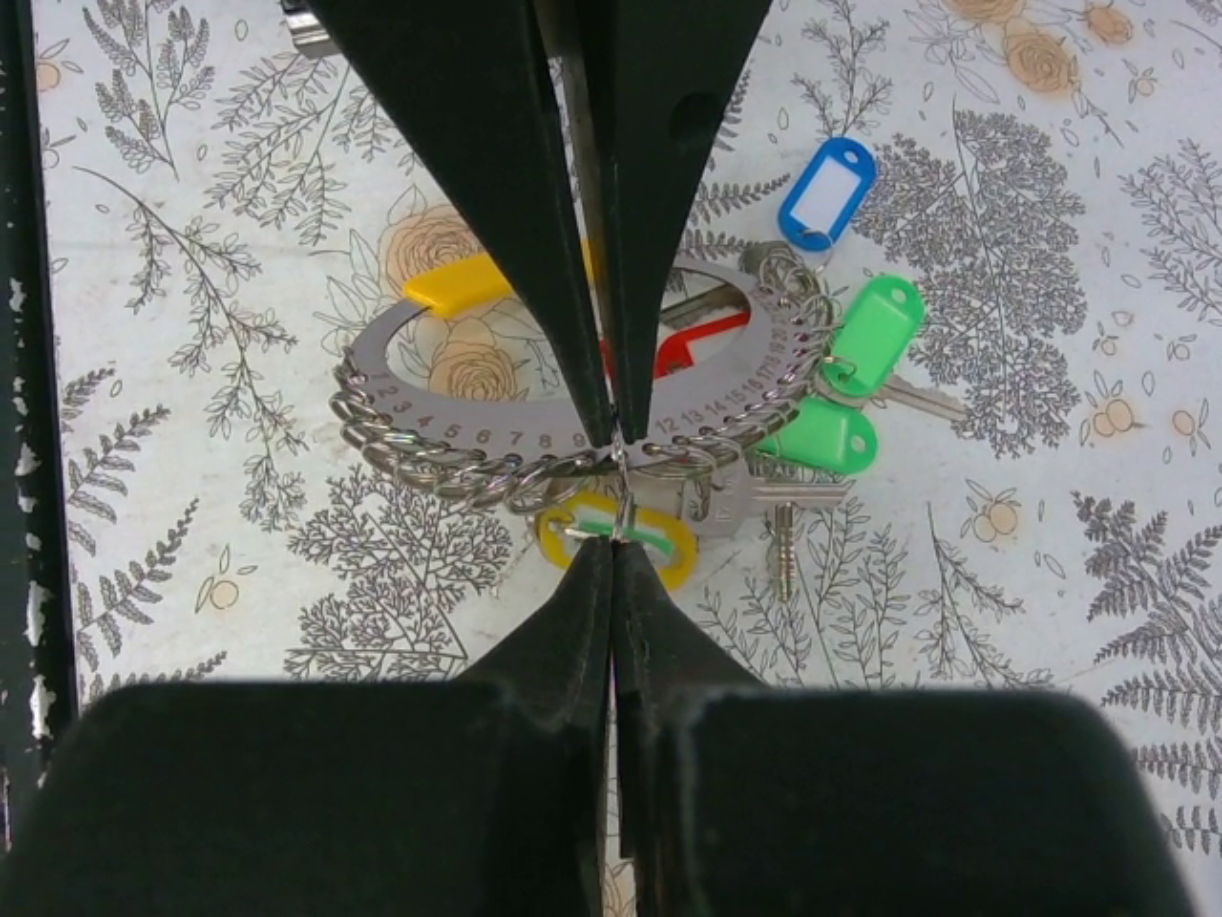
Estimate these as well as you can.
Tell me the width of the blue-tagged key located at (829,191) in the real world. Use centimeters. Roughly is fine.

2 centimeters

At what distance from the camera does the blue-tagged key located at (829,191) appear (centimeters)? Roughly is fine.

25 centimeters

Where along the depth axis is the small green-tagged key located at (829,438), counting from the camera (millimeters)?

228 millimeters

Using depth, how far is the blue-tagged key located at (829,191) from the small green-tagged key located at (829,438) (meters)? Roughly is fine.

0.09 meters

